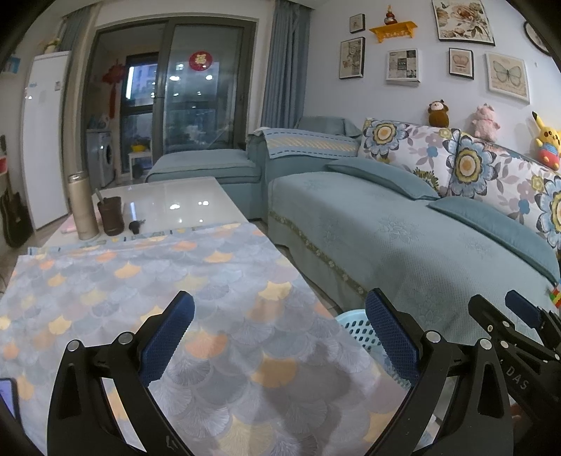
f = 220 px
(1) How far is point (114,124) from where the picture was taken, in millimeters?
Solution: 2362mm
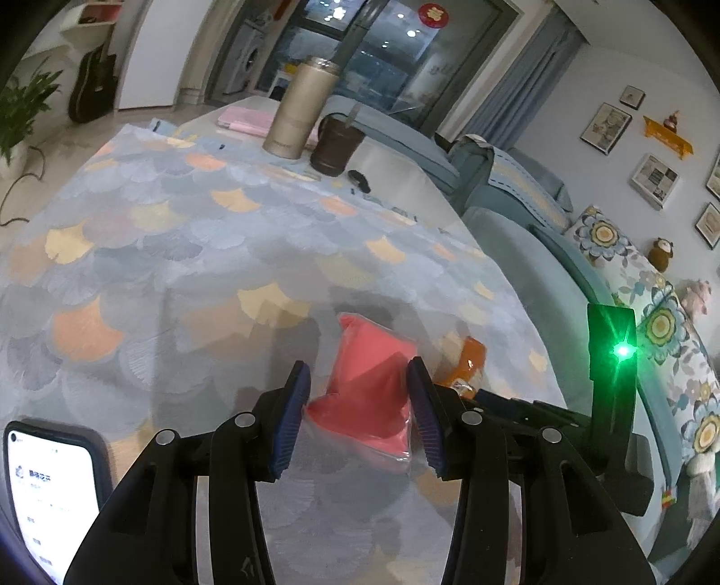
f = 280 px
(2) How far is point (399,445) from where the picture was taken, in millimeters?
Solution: 106mm
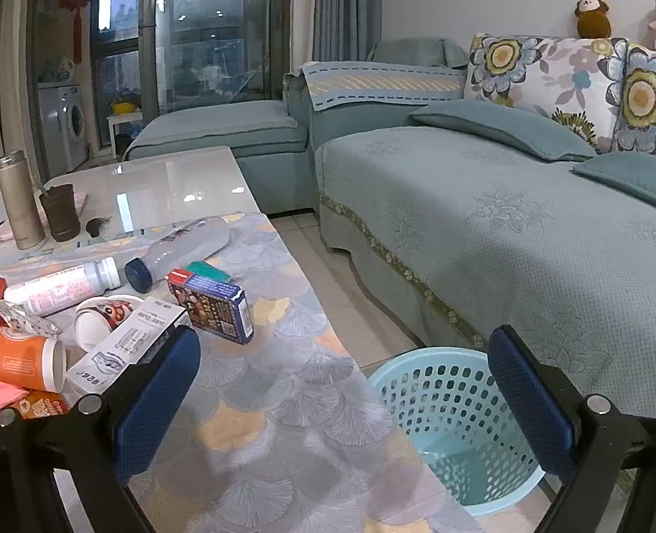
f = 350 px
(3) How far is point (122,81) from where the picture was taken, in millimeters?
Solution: 2754mm
